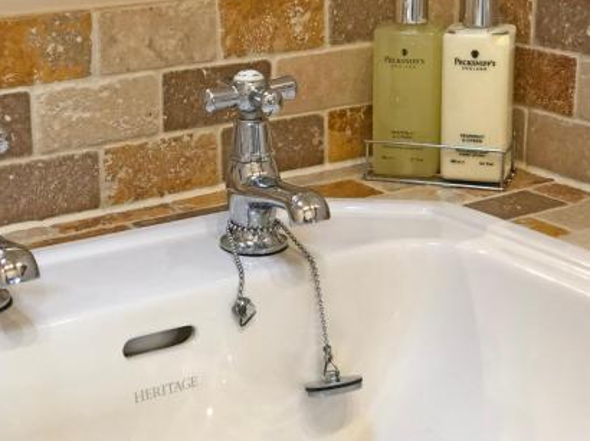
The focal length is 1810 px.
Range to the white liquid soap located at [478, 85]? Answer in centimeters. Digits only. 157.6
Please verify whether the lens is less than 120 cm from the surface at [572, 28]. no
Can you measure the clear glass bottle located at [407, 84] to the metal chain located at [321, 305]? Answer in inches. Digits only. 10.3
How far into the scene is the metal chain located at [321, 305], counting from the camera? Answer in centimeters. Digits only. 144.3
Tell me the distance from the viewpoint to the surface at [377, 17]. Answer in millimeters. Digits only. 1654
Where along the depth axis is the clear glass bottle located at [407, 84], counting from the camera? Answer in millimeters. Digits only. 1608
